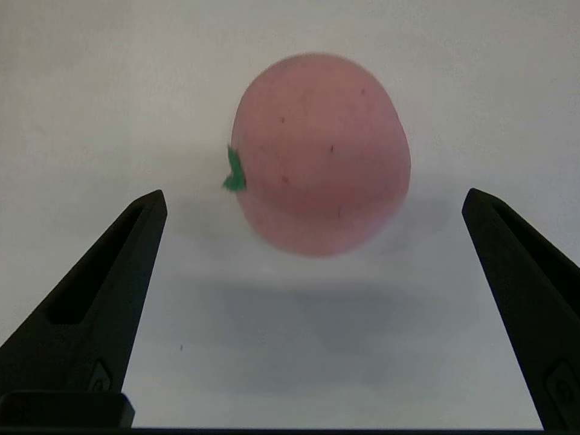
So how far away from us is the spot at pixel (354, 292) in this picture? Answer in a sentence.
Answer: It's about 17.6 cm away.
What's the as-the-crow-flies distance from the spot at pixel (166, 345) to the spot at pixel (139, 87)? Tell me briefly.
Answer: roughly 11.2 cm
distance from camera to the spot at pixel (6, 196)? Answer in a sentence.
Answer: I'd estimate 16.1 cm.
